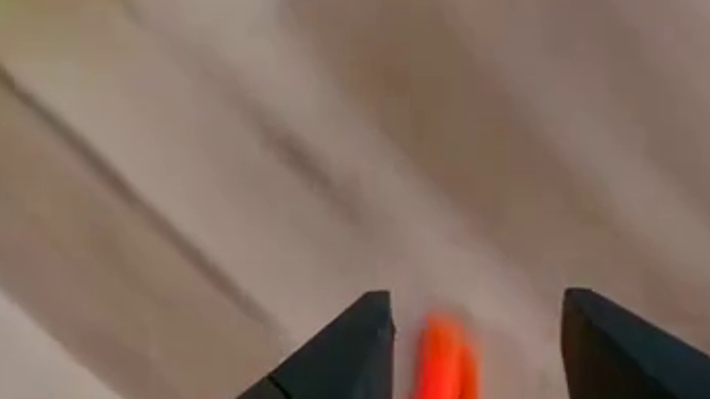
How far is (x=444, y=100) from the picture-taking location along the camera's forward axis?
172mm

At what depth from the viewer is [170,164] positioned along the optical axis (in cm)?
17.6

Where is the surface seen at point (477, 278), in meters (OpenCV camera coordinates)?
(0.034, 0.022, 0.181)

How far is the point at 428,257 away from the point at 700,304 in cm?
8.1

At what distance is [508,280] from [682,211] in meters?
0.052

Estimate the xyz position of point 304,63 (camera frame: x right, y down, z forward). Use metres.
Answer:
(-0.012, -0.034, 0.171)

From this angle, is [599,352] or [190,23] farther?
[190,23]

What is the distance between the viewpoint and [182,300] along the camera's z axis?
182 millimetres

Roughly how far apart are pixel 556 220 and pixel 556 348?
0.037 m

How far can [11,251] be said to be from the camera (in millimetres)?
180

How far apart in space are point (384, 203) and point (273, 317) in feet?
0.141

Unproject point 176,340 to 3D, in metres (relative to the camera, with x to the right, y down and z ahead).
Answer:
(-0.047, 0.038, 0.184)

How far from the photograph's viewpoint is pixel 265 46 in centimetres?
17.0

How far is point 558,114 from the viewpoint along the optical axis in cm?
17.3

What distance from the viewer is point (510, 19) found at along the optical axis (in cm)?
16.8

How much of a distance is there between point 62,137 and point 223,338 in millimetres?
65

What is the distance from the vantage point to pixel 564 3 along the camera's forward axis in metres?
0.167

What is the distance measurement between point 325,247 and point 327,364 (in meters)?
0.101

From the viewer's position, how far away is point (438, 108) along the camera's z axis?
0.173 metres

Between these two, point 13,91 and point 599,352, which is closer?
point 599,352

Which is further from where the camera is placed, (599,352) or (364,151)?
(364,151)
